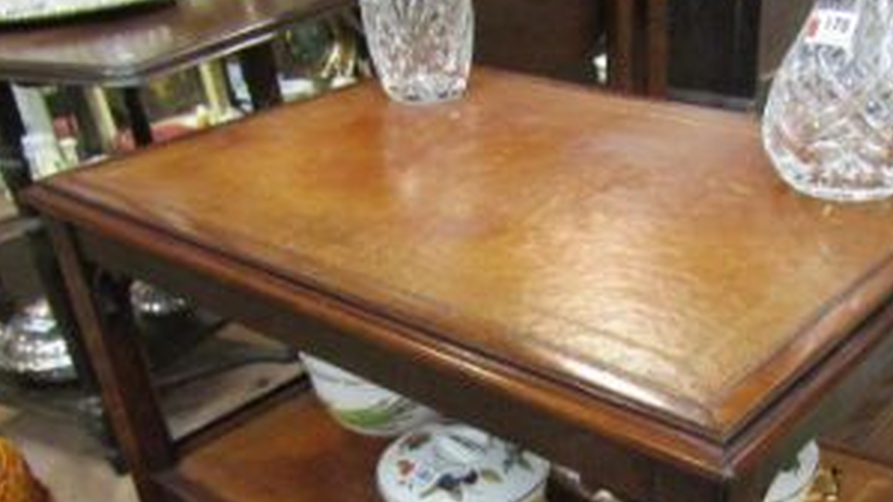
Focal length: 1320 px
**Report the depth value at the tureen lid seen at <458, 470>. Give it in cm.**
Around 147 centimeters

**Tell me the distance from the viewpoint to the spot at pixel <470, 363>. Give it in cm.**
Around 107 centimeters

**Depth to the silver serving tray seen at <46, 16>, please. Give it in cm.**
Around 170 centimeters

**Estimate the distance between the camera and the crystal vase seen at <858, 76>. Give it in cm.**
Around 121 centimeters

**Looking at this photo, what's the depth of the spot at pixel <834, 138> (cm)?**
Around 123 centimeters

**Estimate how far from the lens the spot at pixel <67, 10> is. Give it in cm.**
Around 170 centimeters

